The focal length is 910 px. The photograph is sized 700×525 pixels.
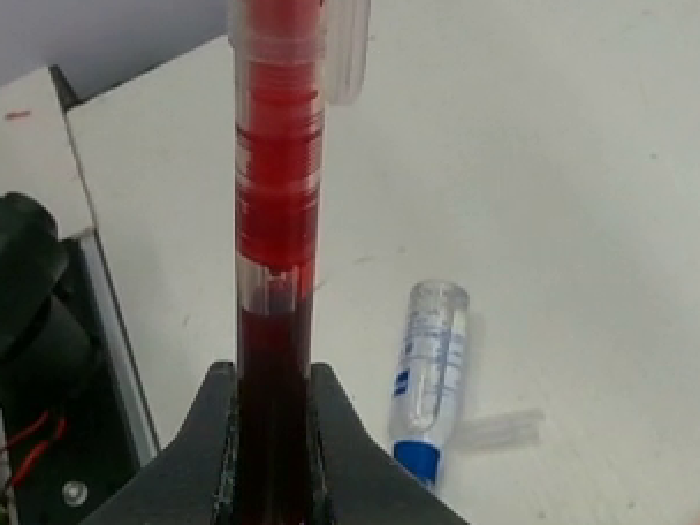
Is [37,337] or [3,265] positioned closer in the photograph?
[3,265]

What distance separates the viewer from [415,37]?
25.22 inches

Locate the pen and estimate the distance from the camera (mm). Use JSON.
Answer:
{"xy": [277, 146], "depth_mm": 98}

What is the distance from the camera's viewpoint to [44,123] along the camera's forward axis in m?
0.674

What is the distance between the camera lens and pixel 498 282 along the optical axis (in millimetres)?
506

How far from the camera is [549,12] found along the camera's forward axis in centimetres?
62.1

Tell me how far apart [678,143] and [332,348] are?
0.758 ft

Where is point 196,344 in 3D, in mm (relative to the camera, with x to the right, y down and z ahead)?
(-91, 48, 531)

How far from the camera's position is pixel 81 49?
71.4 centimetres

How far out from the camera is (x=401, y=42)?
641mm

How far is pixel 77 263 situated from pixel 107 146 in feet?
0.376

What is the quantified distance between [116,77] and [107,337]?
0.947 feet

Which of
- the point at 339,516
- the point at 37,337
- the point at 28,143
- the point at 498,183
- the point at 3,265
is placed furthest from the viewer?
the point at 28,143

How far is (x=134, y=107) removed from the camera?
0.672m

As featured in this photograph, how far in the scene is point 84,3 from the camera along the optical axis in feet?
2.253

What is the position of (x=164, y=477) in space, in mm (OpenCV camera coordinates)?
(-20, 23, 97)

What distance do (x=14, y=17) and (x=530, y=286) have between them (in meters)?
0.441

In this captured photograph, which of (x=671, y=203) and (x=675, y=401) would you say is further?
(x=671, y=203)
